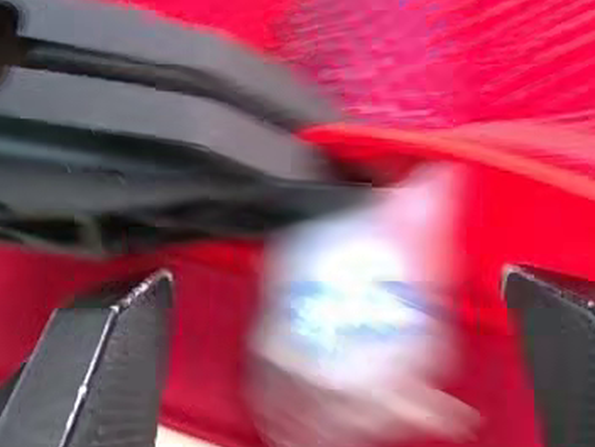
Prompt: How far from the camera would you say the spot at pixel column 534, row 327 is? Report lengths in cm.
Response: 8.8 cm or so.

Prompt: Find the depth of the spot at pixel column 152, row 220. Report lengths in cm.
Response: 8.8 cm or so.

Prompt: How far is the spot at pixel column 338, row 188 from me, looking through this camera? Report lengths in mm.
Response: Roughly 94 mm from the viewpoint.

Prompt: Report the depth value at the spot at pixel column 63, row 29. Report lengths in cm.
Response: 8.5 cm.

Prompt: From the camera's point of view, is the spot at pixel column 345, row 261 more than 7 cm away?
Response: Yes

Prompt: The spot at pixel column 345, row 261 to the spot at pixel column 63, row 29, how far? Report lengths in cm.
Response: My estimate is 5.1 cm.

